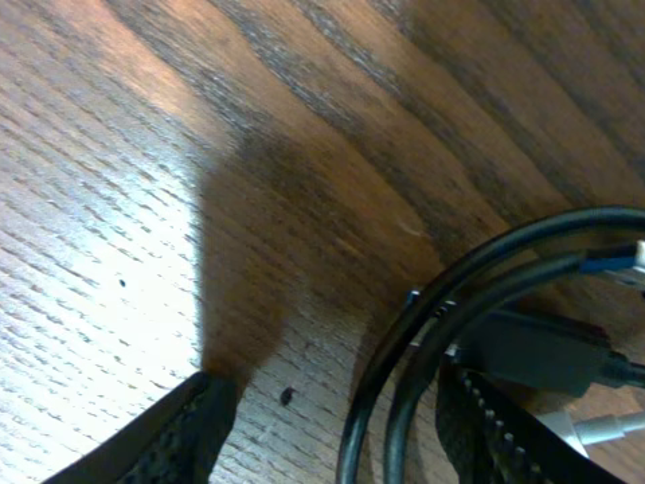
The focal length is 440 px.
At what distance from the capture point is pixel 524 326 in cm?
8.8

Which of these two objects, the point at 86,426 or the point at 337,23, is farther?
the point at 86,426

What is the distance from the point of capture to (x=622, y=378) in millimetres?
93

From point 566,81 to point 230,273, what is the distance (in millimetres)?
74

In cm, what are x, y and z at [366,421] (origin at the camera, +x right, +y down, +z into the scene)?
(1.0, 4.0, 9.6)

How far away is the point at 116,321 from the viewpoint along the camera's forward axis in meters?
0.09

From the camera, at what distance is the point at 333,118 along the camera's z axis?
8.0 centimetres

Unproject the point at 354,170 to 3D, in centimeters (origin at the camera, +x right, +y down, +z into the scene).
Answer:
(0.6, -1.4, 8.3)

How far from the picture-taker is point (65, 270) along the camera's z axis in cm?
8.8

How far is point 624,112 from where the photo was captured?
0.264ft

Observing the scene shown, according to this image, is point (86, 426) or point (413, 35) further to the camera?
point (86, 426)

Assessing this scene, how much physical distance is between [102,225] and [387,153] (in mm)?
56

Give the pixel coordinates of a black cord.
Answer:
(364, 402)

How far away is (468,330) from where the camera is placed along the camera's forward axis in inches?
3.52

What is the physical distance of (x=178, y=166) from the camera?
0.08 metres

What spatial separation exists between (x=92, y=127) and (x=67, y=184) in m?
0.01

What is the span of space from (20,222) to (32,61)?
0.03 meters
